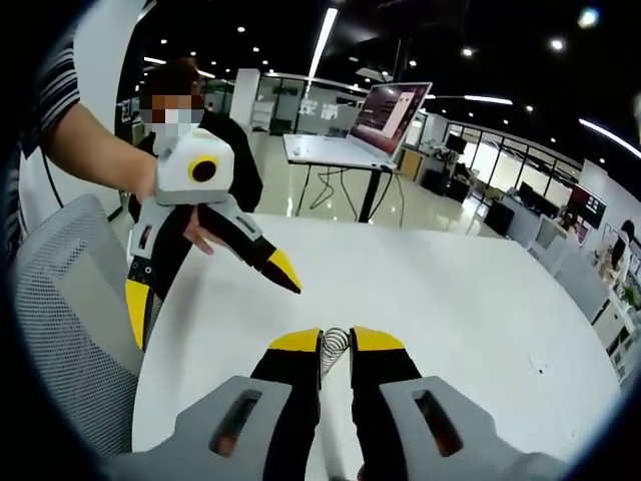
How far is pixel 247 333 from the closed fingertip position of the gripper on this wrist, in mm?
147

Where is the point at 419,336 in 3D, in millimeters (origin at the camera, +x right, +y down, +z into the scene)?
(127, 139, 259)

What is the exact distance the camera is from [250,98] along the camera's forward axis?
449.0 centimetres

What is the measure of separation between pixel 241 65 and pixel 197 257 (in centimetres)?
623.1

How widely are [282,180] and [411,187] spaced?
9.327 feet

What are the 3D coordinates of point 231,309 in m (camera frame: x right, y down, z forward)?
(-0.125, 0.092, 0.243)

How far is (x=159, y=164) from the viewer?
0.434 ft

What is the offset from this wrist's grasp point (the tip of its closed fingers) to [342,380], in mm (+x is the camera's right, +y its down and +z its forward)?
(10, 91, 67)

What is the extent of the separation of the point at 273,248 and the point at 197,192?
96 millimetres

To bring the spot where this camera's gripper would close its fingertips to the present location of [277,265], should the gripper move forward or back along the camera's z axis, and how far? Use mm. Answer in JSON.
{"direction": "forward", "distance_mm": 82}

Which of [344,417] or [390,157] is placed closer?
[344,417]

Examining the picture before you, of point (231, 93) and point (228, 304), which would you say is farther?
point (231, 93)

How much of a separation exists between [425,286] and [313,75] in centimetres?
596.0

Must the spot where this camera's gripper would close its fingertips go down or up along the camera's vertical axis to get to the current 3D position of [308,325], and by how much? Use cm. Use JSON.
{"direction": "down", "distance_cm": 4.8}

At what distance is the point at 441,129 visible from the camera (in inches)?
190.34

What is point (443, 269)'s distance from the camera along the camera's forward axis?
421 mm

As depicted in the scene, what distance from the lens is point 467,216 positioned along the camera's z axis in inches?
148.40

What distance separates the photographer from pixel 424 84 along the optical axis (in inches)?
15.28

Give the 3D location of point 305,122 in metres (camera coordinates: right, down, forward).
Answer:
(-0.590, -2.952, 4.856)

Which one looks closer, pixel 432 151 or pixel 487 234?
pixel 487 234

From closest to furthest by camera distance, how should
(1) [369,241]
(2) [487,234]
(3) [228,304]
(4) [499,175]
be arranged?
(3) [228,304]
(1) [369,241]
(2) [487,234]
(4) [499,175]

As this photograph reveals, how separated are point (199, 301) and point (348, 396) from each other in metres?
0.22

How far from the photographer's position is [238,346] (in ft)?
0.66

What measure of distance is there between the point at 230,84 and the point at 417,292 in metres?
6.32

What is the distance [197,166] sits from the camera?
0.474ft

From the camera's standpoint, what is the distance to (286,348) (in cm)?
8.5

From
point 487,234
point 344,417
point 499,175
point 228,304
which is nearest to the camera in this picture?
point 344,417
